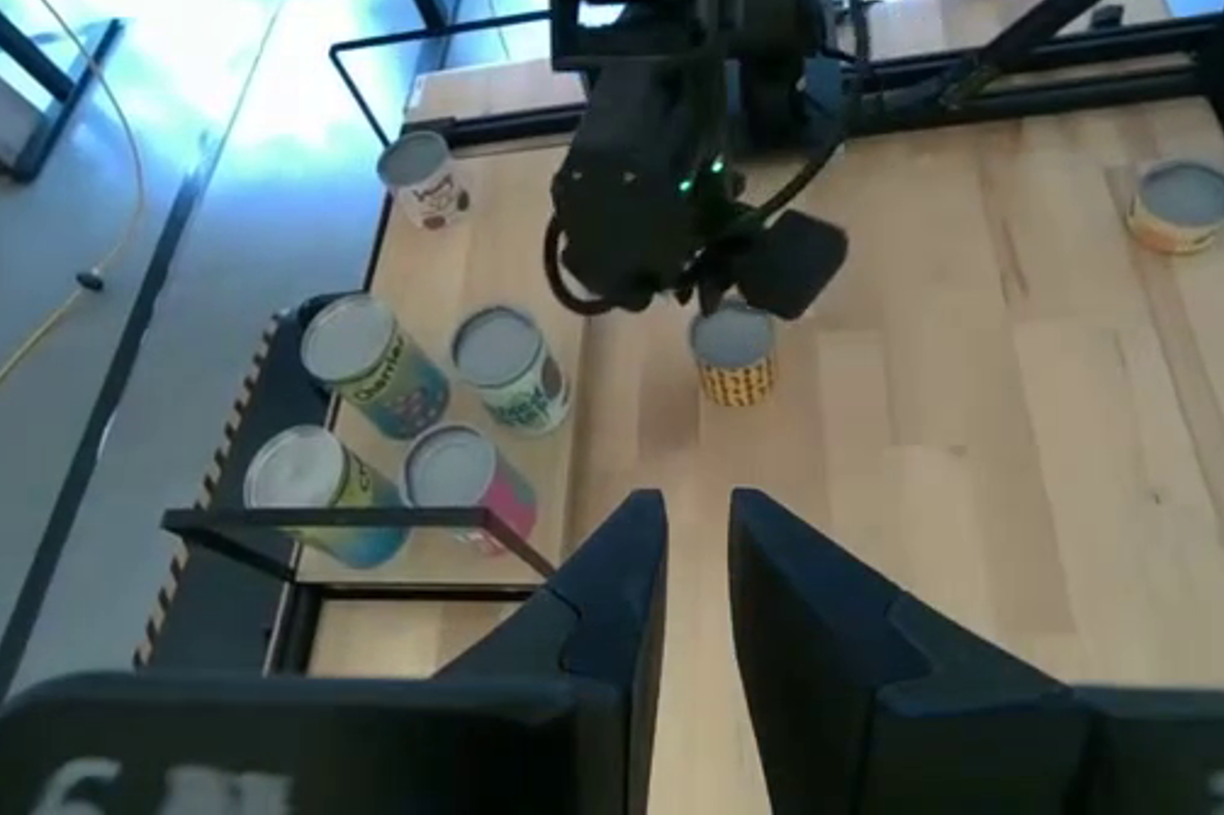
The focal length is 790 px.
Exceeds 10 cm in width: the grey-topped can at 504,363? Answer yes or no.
no
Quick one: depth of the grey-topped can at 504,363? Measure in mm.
521
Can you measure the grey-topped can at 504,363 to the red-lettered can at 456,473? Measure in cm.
8.0
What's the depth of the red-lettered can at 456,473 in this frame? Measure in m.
0.488
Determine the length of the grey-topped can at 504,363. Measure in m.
0.100
